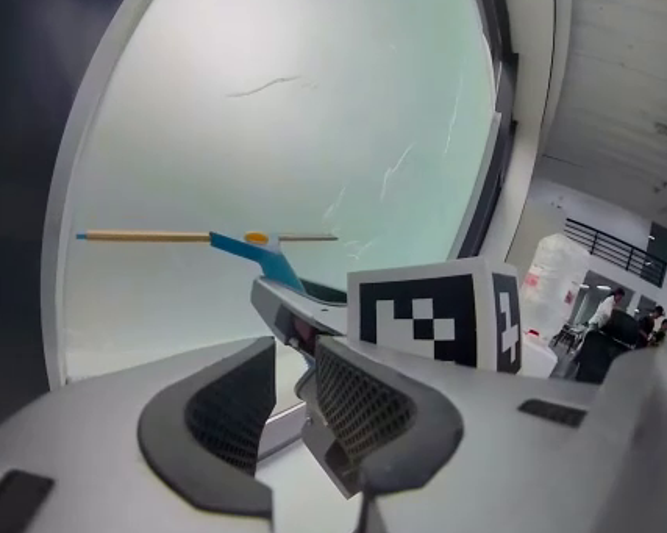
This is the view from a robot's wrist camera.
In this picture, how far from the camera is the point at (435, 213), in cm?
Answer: 86.9 centimetres
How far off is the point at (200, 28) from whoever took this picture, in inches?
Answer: 5.0 inches
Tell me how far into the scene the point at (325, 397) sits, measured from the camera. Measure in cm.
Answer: 11.1 centimetres
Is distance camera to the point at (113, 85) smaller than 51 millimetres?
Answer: no
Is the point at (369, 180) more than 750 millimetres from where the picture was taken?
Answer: no
